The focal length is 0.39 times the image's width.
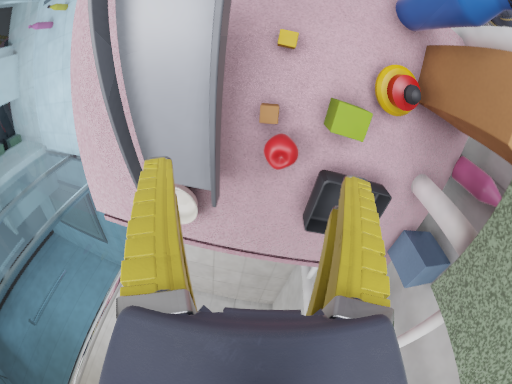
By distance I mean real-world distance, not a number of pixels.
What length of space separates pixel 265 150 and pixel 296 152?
0.159 feet

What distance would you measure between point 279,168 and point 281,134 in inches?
2.14

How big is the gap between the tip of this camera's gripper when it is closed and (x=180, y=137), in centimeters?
18.4

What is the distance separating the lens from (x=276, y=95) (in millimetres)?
301

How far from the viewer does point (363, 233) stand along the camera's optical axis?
8.6 centimetres

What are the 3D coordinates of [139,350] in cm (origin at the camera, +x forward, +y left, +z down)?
(3.4, 3.0, 4.1)

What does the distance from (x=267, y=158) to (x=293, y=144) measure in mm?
46

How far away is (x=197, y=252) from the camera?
1.872 metres

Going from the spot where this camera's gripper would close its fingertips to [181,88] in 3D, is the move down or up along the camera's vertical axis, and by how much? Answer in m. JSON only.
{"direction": "up", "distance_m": 0.124}

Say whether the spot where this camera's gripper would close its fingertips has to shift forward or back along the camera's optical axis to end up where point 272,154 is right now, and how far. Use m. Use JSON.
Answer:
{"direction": "forward", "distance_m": 0.155}

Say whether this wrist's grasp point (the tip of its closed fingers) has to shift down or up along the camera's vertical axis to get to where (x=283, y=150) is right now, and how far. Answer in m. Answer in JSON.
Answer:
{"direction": "up", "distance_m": 0.060}

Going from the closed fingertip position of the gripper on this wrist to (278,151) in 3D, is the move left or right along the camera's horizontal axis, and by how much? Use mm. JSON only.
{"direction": "right", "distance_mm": 33}

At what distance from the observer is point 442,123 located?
0.895 ft

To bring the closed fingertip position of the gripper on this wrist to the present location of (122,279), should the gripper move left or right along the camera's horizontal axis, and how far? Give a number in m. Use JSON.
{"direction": "left", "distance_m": 0.046}

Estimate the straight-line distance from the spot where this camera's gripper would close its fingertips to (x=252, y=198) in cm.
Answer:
27.3

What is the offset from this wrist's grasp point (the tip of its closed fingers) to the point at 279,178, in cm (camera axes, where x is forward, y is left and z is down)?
(24.0, -4.4, -2.4)

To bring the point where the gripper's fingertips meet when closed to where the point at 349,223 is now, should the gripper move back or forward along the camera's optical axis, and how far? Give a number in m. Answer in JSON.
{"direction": "back", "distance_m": 0.054}

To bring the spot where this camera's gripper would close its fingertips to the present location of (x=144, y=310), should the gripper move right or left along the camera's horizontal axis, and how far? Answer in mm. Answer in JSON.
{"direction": "left", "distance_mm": 33}

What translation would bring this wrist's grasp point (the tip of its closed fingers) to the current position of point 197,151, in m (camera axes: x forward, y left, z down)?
(0.142, 0.089, -0.059)

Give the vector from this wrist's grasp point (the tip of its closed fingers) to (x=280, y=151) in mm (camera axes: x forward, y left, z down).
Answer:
(150, -36, -59)
